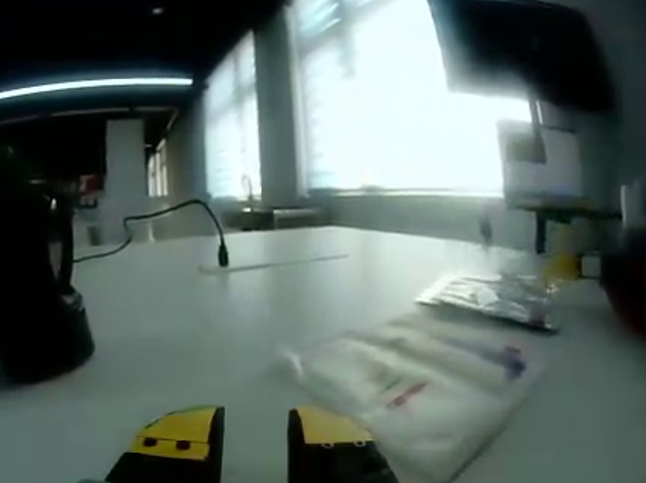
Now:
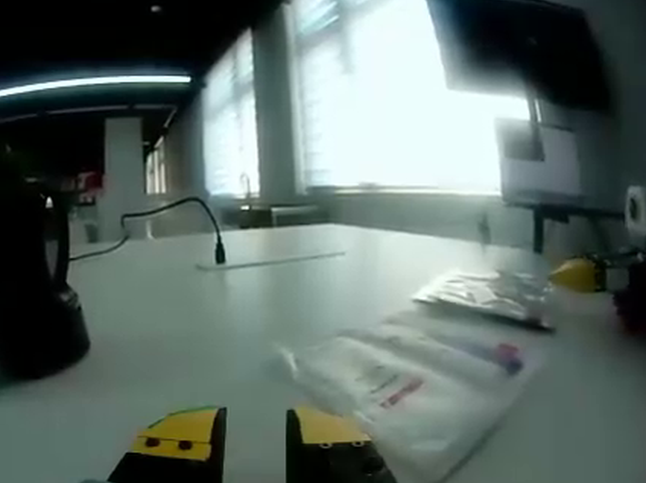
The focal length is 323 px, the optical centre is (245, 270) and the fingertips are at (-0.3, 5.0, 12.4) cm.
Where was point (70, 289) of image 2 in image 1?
[74, 291]
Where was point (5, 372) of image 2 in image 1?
[8, 374]
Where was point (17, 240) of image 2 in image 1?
[21, 242]
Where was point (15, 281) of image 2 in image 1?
[19, 283]
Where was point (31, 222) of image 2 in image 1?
[35, 224]
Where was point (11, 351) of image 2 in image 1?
[14, 353]
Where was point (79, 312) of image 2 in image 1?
[83, 314]
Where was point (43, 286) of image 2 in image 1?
[47, 288]
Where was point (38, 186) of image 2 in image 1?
[42, 187]
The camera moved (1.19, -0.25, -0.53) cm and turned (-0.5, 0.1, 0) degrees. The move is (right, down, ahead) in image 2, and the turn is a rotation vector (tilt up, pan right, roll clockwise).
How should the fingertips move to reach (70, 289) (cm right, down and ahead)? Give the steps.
Same point in image 1: (74, 291)
Lens distortion: too large to triangulate
Depth by eye: about 22.7 cm
Right of the camera: about -13.8 cm
Down from the camera: about 1.5 cm
From the fingertips = (right, down, depth) - fingertips = (-13.8, 1.5, 22.7) - (-0.3, 5.0, 12.4) = (-13.5, -3.5, 10.3) cm
Between the fingers? no
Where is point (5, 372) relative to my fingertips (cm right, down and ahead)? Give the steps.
Same point in image 1: (8, 374)
Lens distortion: too large to triangulate
Depth by eye: about 19.0 cm
Right of the camera: about -18.7 cm
Down from the camera: about 8.0 cm
From the fingertips = (right, down, depth) - fingertips = (-18.7, 8.0, 19.0) - (-0.3, 5.0, 12.4) = (-18.4, 3.0, 6.6) cm
Between the fingers? no
